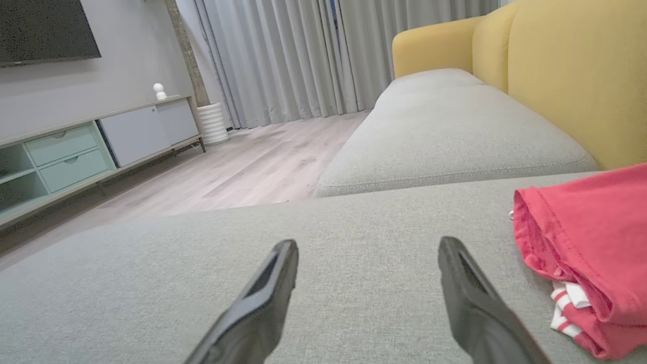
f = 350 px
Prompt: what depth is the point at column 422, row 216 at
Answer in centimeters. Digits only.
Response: 37.3

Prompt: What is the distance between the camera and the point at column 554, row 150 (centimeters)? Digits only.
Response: 59.9

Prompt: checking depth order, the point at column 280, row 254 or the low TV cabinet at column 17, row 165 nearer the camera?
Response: point at column 280, row 254

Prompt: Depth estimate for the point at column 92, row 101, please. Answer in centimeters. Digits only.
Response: 266.9

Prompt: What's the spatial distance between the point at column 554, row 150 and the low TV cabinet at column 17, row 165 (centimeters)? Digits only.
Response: 234.9

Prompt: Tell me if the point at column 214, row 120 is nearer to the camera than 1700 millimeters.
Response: nope

